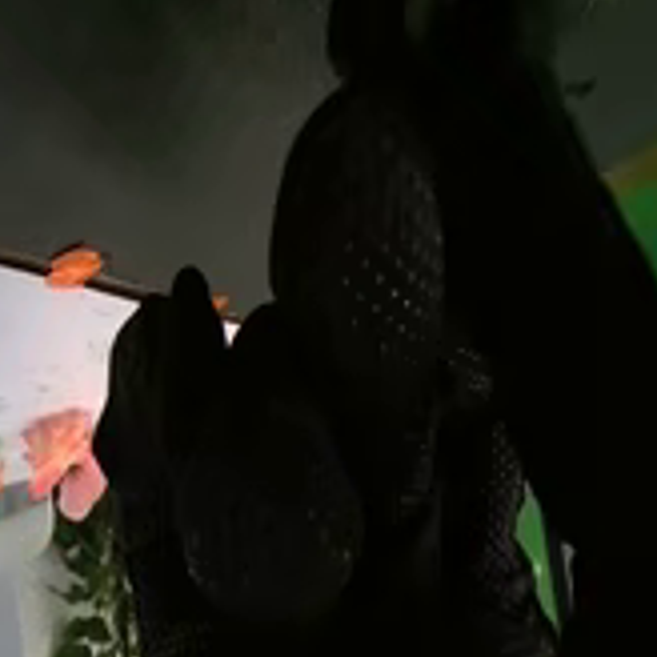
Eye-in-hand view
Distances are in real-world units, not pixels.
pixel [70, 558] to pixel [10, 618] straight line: 0.32 m
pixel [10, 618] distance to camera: 2.47 m
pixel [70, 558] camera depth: 2.69 m
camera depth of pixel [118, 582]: 2.67 m
